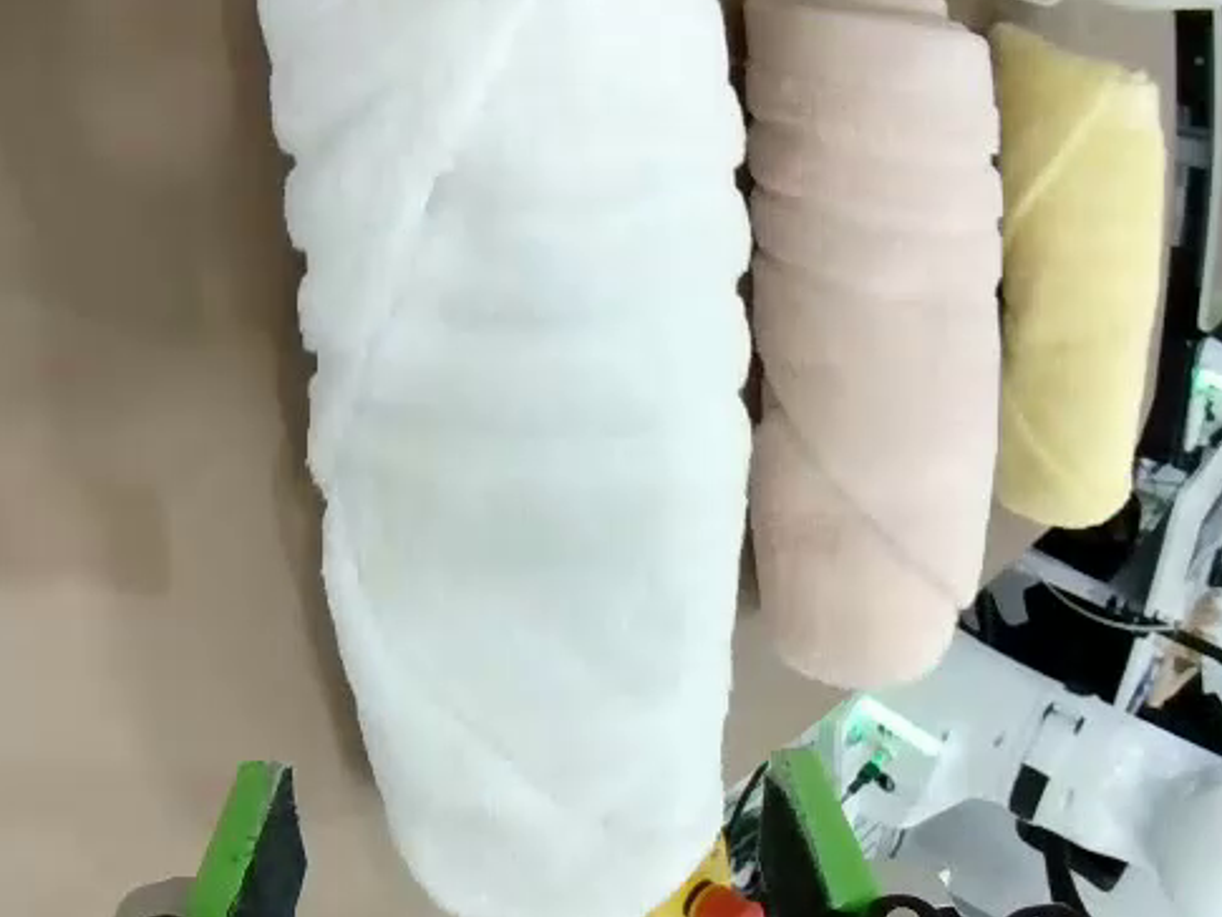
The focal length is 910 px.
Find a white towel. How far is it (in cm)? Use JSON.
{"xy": [522, 394], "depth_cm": 14.2}
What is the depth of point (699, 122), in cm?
13.4
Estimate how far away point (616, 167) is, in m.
0.129
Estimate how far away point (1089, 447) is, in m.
0.350
